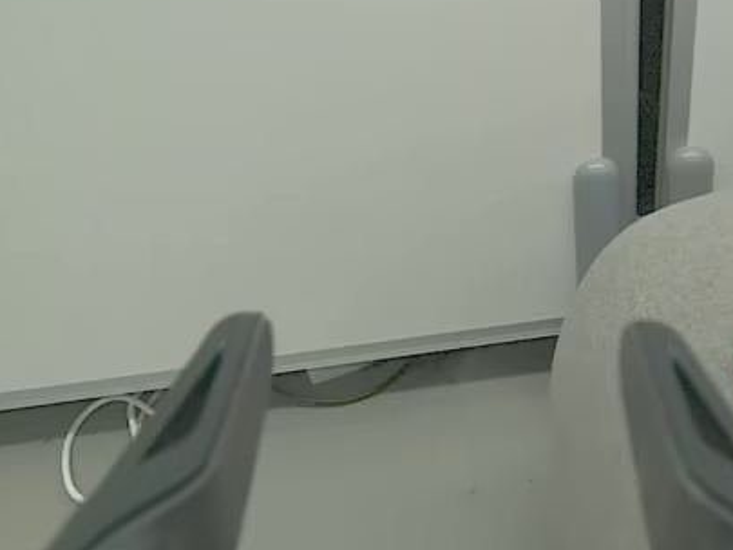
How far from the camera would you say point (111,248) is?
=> 787 millimetres
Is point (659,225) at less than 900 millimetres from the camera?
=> yes
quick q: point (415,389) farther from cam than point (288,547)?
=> yes
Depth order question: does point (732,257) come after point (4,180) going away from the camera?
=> no
